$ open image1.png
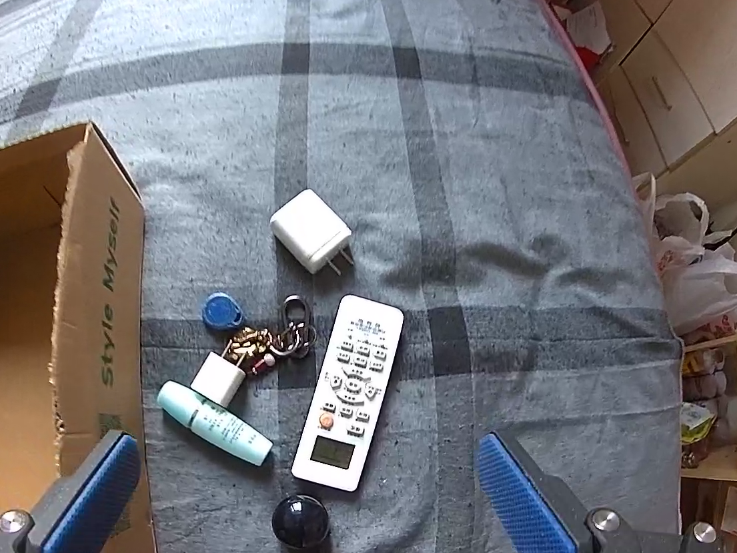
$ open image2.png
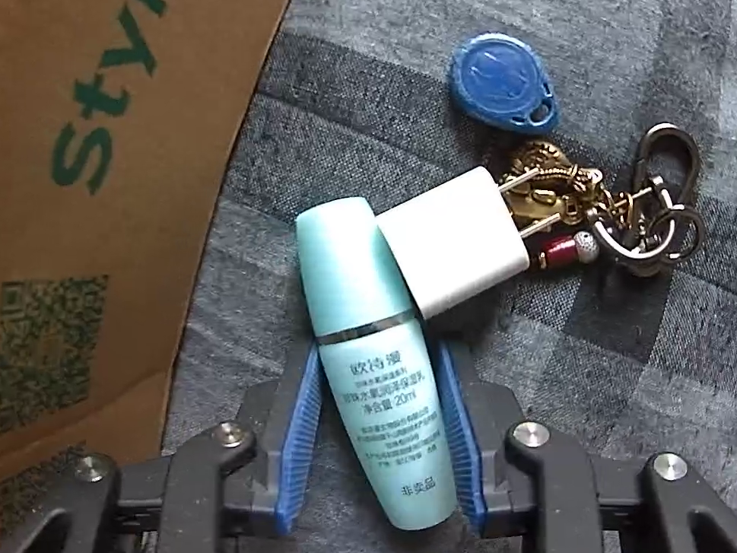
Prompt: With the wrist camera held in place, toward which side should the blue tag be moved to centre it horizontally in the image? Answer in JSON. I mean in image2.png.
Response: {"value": "left"}

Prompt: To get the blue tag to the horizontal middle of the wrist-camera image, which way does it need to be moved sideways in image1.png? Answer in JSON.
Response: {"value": "right"}

